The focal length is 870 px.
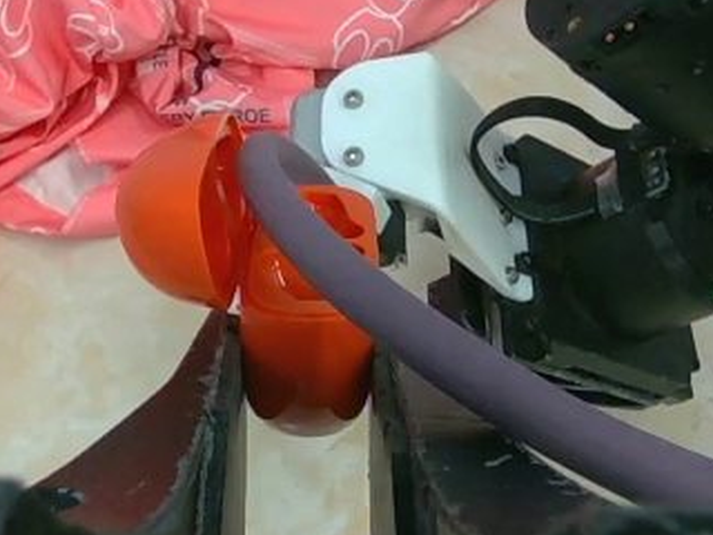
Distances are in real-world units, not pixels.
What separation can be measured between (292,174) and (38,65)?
312 mm

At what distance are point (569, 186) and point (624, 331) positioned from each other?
0.156 ft

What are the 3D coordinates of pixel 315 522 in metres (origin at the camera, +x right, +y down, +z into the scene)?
(-0.017, 0.103, 0.356)

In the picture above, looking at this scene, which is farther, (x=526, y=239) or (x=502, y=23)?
(x=502, y=23)

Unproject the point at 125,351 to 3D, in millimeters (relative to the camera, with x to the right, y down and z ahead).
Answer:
(-105, 38, 394)

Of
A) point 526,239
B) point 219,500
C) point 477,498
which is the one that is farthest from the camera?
point 526,239

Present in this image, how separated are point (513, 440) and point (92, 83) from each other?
39.2cm

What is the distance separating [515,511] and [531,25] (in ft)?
0.499

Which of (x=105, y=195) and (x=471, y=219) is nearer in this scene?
(x=471, y=219)

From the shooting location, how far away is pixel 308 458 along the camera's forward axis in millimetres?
369

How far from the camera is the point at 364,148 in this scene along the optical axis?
0.782ft

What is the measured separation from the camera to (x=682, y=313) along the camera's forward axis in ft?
0.850

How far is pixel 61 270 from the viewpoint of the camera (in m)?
0.414

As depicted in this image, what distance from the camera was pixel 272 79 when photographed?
1.432 ft

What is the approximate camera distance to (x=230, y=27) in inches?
16.66

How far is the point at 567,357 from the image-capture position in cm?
26.3

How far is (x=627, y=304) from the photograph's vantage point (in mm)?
262

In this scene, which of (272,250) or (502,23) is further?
(502,23)

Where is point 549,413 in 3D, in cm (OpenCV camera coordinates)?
(1.9, 1.4, 8.9)

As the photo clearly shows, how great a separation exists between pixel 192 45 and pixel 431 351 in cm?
38.0

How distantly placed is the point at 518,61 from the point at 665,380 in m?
0.243

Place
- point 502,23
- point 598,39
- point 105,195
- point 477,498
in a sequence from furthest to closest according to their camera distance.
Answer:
1. point 502,23
2. point 105,195
3. point 598,39
4. point 477,498

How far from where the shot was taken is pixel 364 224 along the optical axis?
5.46 inches
